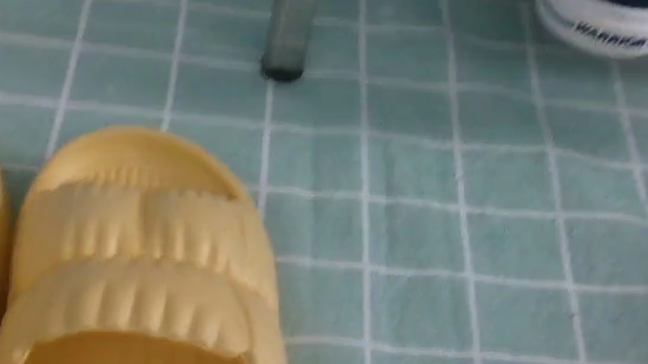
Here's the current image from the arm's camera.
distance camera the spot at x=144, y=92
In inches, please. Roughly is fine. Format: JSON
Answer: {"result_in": 21}
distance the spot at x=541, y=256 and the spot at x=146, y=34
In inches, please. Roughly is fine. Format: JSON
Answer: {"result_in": 9}
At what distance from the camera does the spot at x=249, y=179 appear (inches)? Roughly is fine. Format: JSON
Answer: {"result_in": 20}
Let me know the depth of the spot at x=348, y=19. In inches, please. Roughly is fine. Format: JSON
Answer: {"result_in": 24}
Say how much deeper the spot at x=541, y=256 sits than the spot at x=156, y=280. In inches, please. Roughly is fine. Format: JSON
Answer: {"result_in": 5}
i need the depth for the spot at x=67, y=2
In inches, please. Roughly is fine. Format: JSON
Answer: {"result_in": 23}
